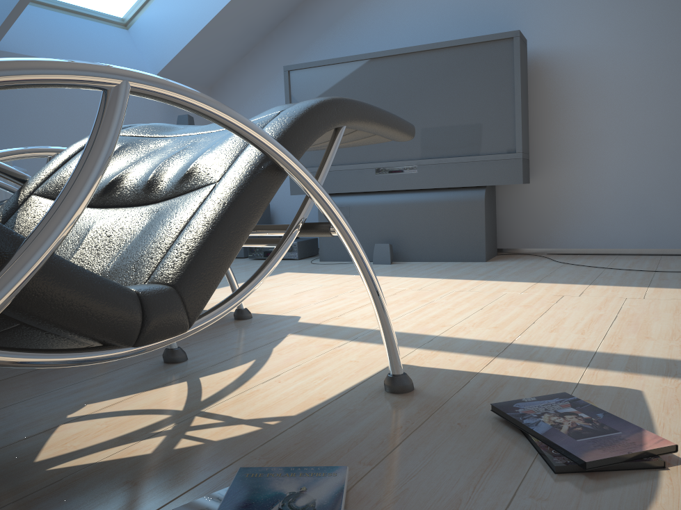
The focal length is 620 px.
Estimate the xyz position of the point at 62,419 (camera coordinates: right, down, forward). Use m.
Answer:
(-0.65, 0.39, 1.44)

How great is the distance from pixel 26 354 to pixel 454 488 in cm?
69

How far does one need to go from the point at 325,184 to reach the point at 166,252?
3.51 metres

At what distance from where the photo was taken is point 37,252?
2.21ft

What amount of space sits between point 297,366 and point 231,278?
30.3 inches

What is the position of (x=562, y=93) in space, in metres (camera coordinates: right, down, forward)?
(1.48, -1.08, 4.12)

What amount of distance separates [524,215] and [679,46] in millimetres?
1377

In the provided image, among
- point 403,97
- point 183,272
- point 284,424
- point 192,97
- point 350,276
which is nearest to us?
point 192,97

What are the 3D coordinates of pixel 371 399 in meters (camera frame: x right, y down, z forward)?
(0.07, 0.35, 1.48)

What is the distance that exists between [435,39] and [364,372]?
3445 mm

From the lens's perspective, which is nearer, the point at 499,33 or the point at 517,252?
the point at 499,33

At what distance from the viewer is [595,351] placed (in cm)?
180

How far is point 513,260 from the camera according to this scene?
4051mm

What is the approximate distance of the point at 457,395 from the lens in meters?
1.48

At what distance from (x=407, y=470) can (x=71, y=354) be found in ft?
2.01

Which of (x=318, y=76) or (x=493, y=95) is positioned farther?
(x=318, y=76)

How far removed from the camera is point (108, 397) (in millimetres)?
1591

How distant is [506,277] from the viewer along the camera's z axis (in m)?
3.31

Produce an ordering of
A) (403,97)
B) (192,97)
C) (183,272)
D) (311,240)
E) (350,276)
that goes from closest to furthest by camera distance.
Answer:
(192,97) → (183,272) → (350,276) → (403,97) → (311,240)

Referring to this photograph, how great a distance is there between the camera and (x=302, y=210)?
127 cm

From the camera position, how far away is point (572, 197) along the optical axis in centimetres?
416

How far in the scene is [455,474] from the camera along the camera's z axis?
42.3 inches

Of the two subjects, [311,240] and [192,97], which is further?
[311,240]
